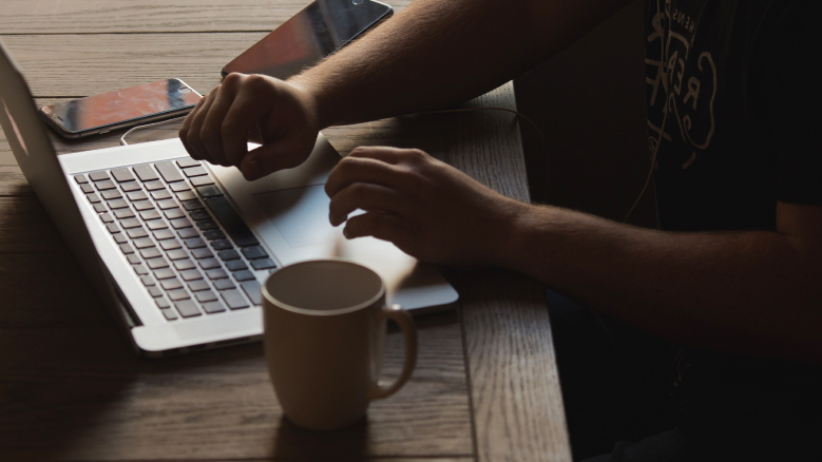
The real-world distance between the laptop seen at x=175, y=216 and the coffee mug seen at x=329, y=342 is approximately 0.272 m.
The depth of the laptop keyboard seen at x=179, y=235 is 1.035 m.
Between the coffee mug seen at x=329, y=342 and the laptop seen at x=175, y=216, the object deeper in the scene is the laptop.
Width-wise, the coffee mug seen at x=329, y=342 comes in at 0.095 m.
